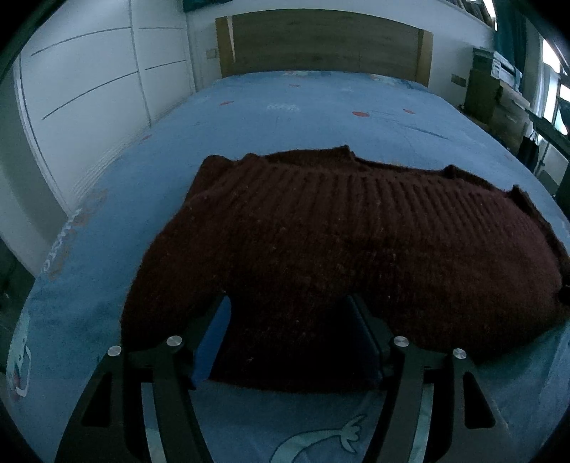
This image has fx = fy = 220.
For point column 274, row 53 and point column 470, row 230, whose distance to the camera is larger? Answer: point column 274, row 53
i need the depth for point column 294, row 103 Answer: about 0.468 m
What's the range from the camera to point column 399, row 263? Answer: about 0.118 m
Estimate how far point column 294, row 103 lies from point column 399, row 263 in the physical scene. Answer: about 0.499 m
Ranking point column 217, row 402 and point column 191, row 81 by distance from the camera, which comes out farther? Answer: point column 191, row 81
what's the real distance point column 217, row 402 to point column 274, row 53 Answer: about 1.727 m
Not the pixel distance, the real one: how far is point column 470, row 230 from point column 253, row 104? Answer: about 0.539 m
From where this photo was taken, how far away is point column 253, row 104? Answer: about 0.480 m
